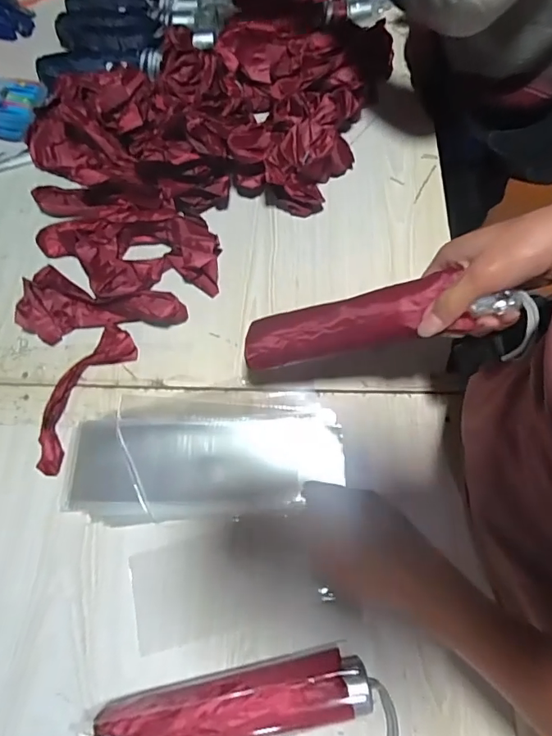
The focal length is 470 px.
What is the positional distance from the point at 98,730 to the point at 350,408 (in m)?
0.373

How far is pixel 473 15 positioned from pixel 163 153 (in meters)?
0.369

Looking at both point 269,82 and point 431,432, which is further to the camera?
point 269,82

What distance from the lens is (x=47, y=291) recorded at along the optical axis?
0.586 metres

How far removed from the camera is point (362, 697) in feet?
1.398

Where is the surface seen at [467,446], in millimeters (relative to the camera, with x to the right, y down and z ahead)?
(163, 66, 409)

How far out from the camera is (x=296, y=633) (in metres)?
0.477

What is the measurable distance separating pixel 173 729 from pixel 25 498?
27.3 cm

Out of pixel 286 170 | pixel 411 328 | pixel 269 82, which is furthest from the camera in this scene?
pixel 269 82

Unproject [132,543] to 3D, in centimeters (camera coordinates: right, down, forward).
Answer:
(-15.3, 18.6, 51.1)

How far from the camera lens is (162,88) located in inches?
25.81

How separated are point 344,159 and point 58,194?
1.336 feet

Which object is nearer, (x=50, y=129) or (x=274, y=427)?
(x=274, y=427)

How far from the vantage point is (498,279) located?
1.174 feet

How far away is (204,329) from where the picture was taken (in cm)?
58.8

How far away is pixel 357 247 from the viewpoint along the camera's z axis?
62.7cm

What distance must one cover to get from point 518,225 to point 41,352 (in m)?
0.538

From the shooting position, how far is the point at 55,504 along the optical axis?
0.521 m

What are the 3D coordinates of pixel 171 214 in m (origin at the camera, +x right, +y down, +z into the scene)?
(-0.135, -0.199, 0.590)

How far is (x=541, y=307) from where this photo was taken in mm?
371

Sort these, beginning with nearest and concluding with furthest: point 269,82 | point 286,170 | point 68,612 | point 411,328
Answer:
point 411,328, point 68,612, point 286,170, point 269,82

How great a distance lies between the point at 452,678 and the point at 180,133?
0.673m

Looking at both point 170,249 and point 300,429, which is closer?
point 300,429
